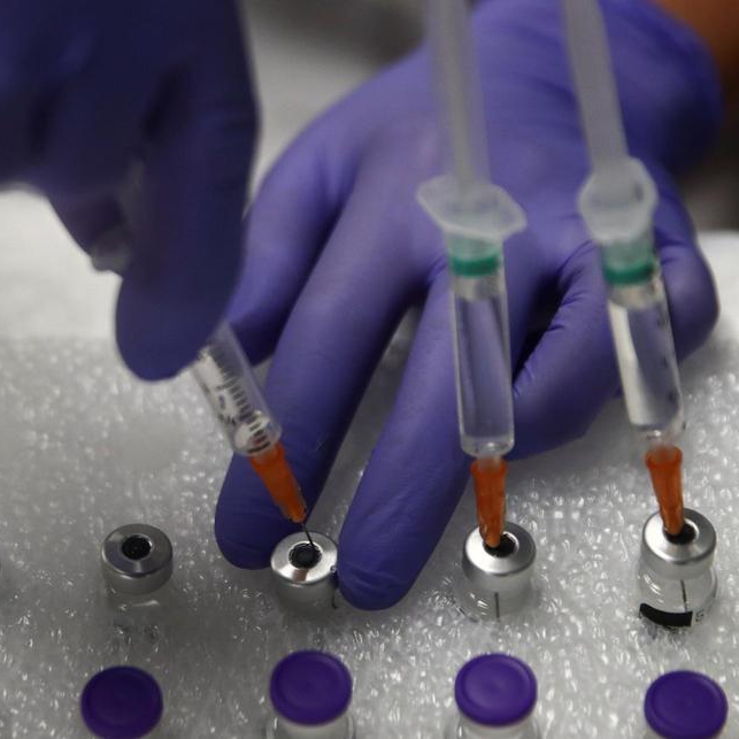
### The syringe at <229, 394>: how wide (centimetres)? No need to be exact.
1 cm.

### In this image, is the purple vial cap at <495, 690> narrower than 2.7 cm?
Yes.

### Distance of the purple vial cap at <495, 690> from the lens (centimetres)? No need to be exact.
41 cm.

